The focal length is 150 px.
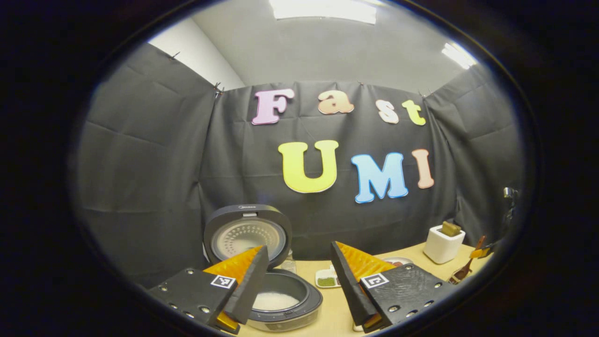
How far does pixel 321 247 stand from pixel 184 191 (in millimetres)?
904

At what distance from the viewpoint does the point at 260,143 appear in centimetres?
91.9

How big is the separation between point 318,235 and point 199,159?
0.97m

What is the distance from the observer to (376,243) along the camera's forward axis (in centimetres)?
72.8

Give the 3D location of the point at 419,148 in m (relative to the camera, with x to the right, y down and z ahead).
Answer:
(0.914, -0.195, 0.859)

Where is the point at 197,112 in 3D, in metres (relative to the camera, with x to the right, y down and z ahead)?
(-0.783, -0.507, 0.860)

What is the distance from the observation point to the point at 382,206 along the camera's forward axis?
2.571 feet

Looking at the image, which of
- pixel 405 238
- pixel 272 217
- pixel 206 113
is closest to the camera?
pixel 272 217

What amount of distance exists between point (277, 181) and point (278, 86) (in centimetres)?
93.0

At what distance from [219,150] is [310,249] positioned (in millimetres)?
928

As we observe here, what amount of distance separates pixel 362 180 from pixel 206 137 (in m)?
1.16

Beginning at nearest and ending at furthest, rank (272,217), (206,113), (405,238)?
(272,217)
(405,238)
(206,113)

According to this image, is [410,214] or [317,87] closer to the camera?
[410,214]

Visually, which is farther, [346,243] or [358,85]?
[358,85]

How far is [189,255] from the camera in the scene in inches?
22.95

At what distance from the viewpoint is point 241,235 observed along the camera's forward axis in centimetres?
33.8

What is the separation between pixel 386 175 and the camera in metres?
0.83

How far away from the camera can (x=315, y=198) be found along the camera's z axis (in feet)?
2.69

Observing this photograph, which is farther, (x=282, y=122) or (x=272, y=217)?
(x=282, y=122)

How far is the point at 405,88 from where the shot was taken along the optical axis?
2.03m

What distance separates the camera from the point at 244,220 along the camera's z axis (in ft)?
1.05

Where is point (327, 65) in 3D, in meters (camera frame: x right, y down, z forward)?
(0.510, -2.205, 2.085)

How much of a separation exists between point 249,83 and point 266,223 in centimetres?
358.1
